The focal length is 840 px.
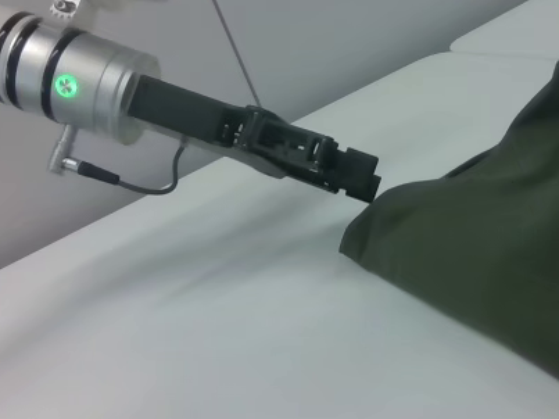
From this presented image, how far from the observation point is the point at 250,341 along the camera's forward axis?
0.48 metres

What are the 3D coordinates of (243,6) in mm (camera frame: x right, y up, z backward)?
(-35, 202, -841)

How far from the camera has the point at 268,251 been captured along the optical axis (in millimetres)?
585

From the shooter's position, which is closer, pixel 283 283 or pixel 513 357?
pixel 513 357

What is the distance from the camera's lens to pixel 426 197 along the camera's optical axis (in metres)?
0.52

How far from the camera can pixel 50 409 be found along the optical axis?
504 mm

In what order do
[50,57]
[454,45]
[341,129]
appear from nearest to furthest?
[50,57]
[341,129]
[454,45]

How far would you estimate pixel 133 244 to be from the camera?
0.70 m

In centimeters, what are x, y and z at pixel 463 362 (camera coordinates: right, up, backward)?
(8.4, -7.0, -37.9)

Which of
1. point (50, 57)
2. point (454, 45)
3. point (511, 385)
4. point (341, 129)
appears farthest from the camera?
point (454, 45)

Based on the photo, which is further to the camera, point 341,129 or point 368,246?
point 341,129

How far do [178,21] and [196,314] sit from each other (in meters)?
0.38

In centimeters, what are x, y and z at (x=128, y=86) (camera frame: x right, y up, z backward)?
(-8.5, 7.0, -48.6)

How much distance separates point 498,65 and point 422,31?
176 mm

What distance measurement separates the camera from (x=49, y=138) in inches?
31.52

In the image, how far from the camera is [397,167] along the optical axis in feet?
2.07

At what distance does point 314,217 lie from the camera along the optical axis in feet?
1.99

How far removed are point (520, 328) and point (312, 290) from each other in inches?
6.14

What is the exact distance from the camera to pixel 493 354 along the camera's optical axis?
1.227ft

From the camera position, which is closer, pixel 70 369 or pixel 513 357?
pixel 513 357

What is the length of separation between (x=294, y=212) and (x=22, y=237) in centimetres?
30.9

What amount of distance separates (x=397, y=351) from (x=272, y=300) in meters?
0.12

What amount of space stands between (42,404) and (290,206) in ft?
0.76
